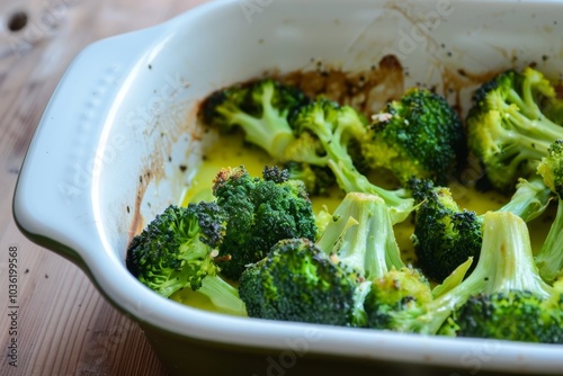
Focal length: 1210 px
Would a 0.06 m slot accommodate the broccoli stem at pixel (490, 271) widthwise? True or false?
True
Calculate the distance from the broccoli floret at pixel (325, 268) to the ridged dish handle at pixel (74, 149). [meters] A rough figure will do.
0.11 m
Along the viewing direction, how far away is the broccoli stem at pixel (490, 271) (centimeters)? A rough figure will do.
45 cm
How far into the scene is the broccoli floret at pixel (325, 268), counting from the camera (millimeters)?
426 mm
